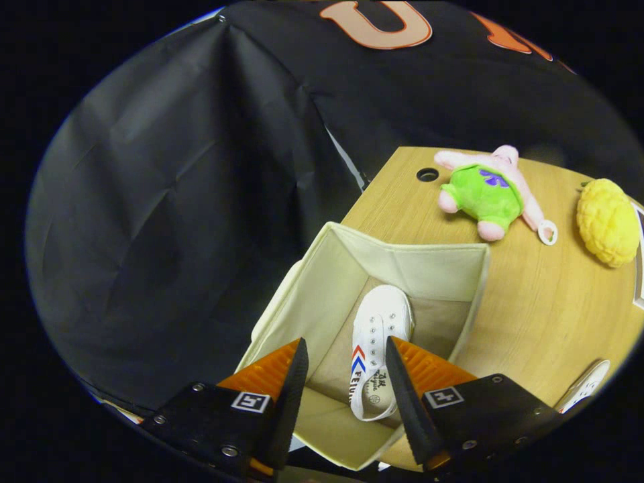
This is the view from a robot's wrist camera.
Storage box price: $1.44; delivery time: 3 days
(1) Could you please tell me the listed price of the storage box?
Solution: $1.44
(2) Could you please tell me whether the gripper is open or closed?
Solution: The gripper is open, with a clear gap between its two fingers.
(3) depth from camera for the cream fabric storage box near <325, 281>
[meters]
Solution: Approximately 0.294 meters
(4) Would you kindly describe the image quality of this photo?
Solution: The photo is reasonably clear, with a wide-angle fisheye look and dark corners.
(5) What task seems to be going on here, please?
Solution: Picking up or placing a shoe
